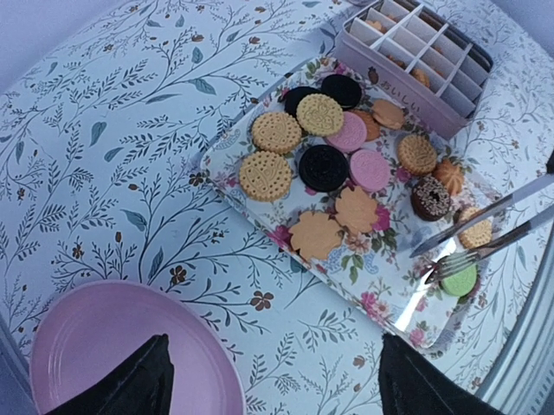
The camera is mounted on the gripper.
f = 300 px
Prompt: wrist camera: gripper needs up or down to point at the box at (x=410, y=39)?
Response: up

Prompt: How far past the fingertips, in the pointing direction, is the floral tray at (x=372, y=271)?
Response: approx. 14 cm

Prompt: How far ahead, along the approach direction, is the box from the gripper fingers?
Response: approx. 30 cm

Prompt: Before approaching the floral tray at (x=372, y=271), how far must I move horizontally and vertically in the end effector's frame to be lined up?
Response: right by 9 cm, then down by 8 cm

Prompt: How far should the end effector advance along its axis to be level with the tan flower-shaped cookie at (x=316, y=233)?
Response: approx. 15 cm

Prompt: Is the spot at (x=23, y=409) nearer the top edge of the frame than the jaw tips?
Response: no

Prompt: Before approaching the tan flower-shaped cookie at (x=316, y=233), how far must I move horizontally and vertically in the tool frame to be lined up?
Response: right by 3 cm, then down by 4 cm

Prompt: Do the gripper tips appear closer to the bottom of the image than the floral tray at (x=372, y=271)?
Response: yes

